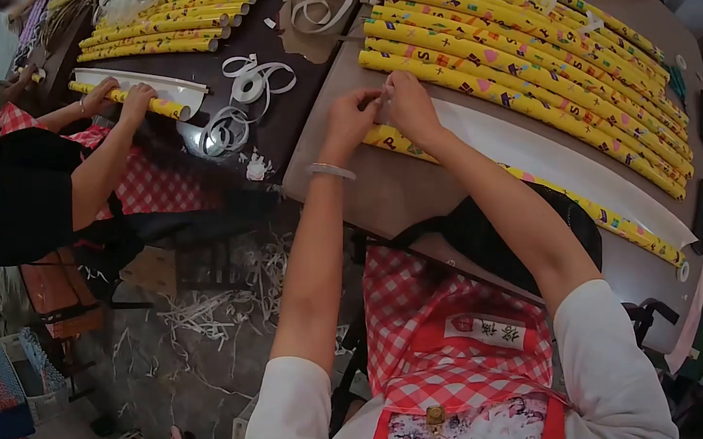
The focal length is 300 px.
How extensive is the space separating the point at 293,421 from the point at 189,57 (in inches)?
26.63

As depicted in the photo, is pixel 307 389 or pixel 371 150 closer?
pixel 307 389

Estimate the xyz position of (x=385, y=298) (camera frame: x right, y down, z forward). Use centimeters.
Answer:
(6.3, 14.6, 53.4)

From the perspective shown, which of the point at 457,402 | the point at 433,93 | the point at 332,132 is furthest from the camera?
the point at 433,93

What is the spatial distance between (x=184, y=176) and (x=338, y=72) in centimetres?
47.3

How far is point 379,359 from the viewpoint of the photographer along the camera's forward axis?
491 mm

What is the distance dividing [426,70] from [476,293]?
1.382 ft

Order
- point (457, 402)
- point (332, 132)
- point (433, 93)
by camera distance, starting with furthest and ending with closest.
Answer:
point (433, 93) > point (332, 132) > point (457, 402)

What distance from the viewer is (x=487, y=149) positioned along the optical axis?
0.402m

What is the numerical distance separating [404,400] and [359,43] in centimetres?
52.0

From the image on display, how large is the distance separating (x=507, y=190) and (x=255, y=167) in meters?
0.374

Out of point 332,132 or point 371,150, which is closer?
point 332,132

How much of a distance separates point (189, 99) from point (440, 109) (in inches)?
18.18

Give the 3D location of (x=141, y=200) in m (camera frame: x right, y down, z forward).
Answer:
(-0.454, -0.040, 0.523)

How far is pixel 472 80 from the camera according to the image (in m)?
0.381

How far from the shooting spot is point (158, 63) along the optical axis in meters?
0.505

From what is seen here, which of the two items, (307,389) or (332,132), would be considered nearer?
(307,389)

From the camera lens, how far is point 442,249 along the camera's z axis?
418 millimetres

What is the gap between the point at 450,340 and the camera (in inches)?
16.96

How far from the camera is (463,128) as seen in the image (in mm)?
412

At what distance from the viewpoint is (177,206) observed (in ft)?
2.072

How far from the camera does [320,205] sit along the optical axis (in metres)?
0.343

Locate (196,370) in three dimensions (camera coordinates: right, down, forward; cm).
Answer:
(-86.8, 86.2, 135.3)
